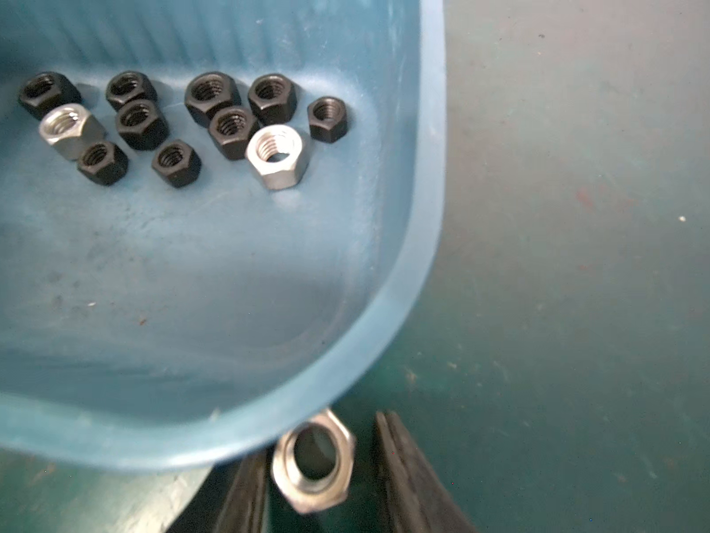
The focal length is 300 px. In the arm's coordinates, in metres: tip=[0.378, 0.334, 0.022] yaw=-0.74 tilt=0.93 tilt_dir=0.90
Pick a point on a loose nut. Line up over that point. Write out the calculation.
Loose nut: at (313, 496)
Where the gripper would land: (313, 431)
Gap right in the picture ≈ 0.001 m
Gap up in the picture ≈ -0.014 m
Picture right, in the arm's axes = (cos(yaw), sin(yaw)) = (cos(-0.74), sin(-0.74)) = (0.738, -0.674)
Picture up, in the arm's axes = (-sin(yaw), cos(yaw)) = (0.674, 0.738)
Move = gap right × picture right + gap up × picture up = 0.001 × (0.738, -0.674) + (-0.014) × (0.674, 0.738) = (-0.009, -0.011) m
Target = tip + move = (0.378, 0.334) + (-0.009, -0.011) = (0.369, 0.323) m
Length of the move = √((-0.009)² + (-0.011)²) = 0.014 m
Lined up already (within 0.02 m)? 0.014 < 0.02, so yes
